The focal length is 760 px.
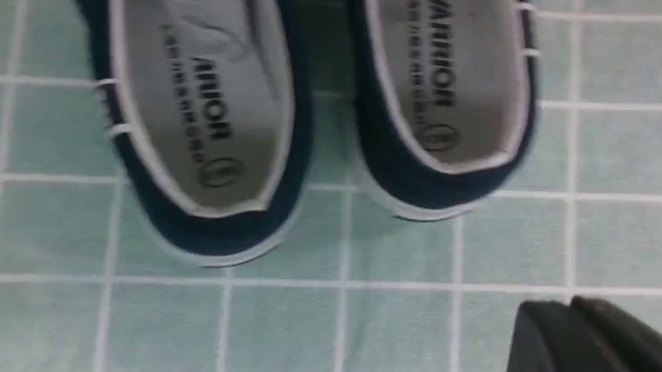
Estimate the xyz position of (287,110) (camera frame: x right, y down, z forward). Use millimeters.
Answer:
(-14, -25, 251)

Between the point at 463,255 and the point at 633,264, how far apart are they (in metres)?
0.071

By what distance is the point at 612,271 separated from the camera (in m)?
0.326

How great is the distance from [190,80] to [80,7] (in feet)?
0.161

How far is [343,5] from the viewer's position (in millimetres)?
327

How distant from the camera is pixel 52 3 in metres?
0.312

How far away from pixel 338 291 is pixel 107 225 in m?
0.098

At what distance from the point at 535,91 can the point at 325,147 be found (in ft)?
0.305

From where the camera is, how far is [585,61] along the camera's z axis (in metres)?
0.337

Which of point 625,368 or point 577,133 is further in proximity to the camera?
point 577,133

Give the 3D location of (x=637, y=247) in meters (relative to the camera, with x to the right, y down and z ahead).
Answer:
(0.127, 0.026, 0.329)

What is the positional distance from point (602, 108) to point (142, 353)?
0.219 metres

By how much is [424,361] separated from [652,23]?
0.177m

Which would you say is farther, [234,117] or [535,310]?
[234,117]

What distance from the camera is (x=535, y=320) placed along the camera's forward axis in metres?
0.111

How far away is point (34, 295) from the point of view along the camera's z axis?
29.6 centimetres

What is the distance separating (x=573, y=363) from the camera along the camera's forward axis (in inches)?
3.97

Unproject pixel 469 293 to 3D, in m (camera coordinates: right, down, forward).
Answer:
(0.057, 0.044, 0.318)

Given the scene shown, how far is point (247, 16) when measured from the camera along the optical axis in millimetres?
290

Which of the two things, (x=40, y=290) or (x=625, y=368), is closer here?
(x=625, y=368)

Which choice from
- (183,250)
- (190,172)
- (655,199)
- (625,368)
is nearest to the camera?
(625,368)

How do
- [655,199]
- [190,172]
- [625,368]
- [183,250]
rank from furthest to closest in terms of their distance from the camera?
1. [655,199]
2. [190,172]
3. [183,250]
4. [625,368]

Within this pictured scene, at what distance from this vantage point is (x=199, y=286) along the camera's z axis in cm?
30.5
